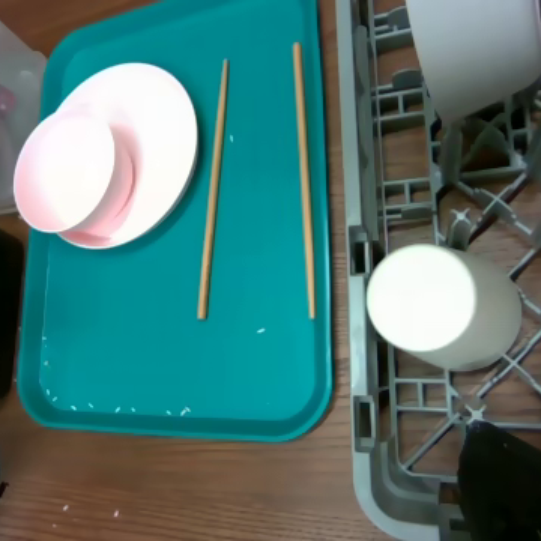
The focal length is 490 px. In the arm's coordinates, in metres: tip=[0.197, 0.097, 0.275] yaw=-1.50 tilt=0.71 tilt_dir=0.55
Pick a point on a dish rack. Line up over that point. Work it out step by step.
Dish rack: pixel (368, 436)
Where the gripper would land: (354, 393)
Error right in the picture ~ 0.005 m
Error up in the picture ~ -0.023 m
Picture right, in the arm's axes = (cos(yaw), sin(yaw)) = (cos(-1.50), sin(-1.50)) = (0.071, -0.997)
Picture up, in the arm's axes = (-sin(yaw), cos(yaw)) = (0.997, 0.071)
Move = error right * picture right + error up * picture up = 0.005 * (0.071, -0.997) + (-0.023) * (0.997, 0.071) = (-0.023, -0.007) m
Goal = tip + move = (0.197, 0.097) + (-0.023, -0.007) = (0.174, 0.090) m
Length of the move = sqrt((-0.023)**2 + (-0.007)**2) = 0.024 m
Lined up already (within 0.02 m)? 0.024 >= 0.02, so no
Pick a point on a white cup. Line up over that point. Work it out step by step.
White cup: pixel (444, 307)
Where the gripper would land: (354, 393)
Error right in the picture ~ 0.047 m
Error up in the picture ~ 0.044 m
Picture right, in the arm's axes = (cos(yaw), sin(yaw)) = (cos(-1.50), sin(-1.50)) = (0.071, -0.997)
Picture up, in the arm's axes = (-sin(yaw), cos(yaw)) = (0.997, 0.071)
Move = error right * picture right + error up * picture up = 0.047 * (0.071, -0.997) + 0.044 * (0.997, 0.071) = (0.047, -0.044) m
Goal = tip + move = (0.197, 0.097) + (0.047, -0.044) = (0.244, 0.053) m
Length of the move = sqrt(0.047**2 + (-0.044)**2) = 0.064 m
Lined up already (within 0.02 m)? 0.064 >= 0.02, so no
